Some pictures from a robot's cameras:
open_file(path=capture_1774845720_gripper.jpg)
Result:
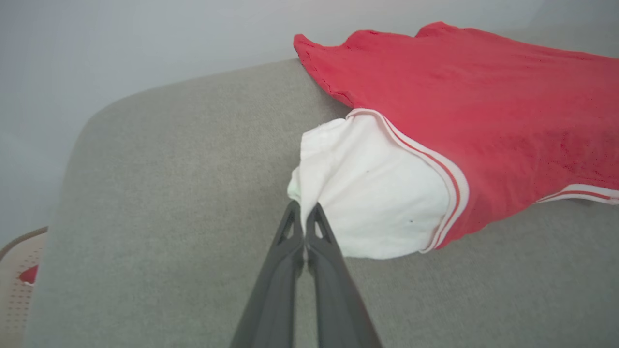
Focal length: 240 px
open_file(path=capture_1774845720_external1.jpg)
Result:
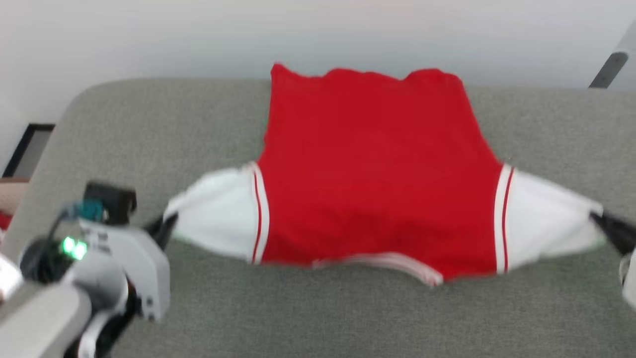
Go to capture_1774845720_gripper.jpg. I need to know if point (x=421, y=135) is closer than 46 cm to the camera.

Yep

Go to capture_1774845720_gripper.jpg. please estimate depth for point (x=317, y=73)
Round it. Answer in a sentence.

I'd say 34 cm.

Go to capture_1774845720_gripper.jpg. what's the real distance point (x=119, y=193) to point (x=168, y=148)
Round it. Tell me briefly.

Estimated: 8 cm.

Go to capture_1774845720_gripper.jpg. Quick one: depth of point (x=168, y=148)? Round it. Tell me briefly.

Approximately 31 cm.

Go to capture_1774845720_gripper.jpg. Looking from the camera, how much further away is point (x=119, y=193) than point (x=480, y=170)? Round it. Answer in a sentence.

Point (x=119, y=193) is 6 cm farther back.

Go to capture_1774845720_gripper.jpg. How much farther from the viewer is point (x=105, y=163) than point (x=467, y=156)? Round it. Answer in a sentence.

It's 8 cm deeper.

